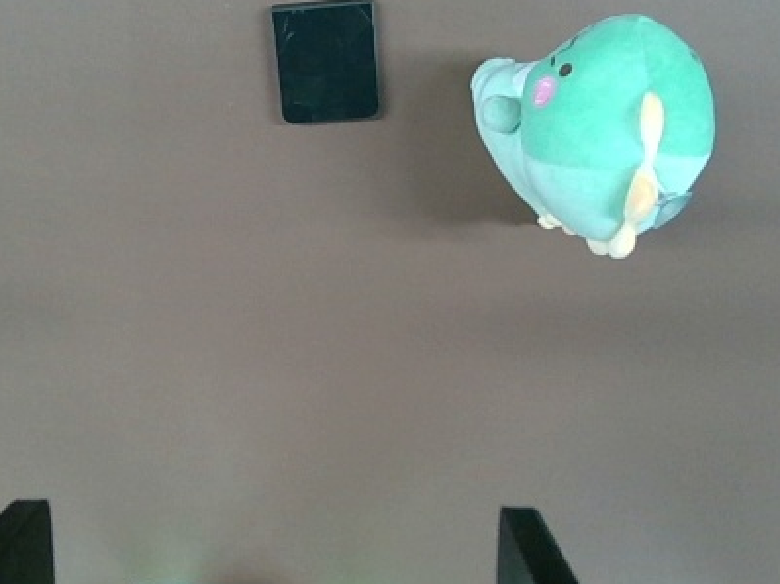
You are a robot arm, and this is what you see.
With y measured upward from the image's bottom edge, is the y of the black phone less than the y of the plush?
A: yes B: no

B

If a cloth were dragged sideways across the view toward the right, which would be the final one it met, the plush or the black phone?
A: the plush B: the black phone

A

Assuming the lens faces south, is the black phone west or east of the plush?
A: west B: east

B

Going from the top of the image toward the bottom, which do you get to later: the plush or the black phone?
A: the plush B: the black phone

A

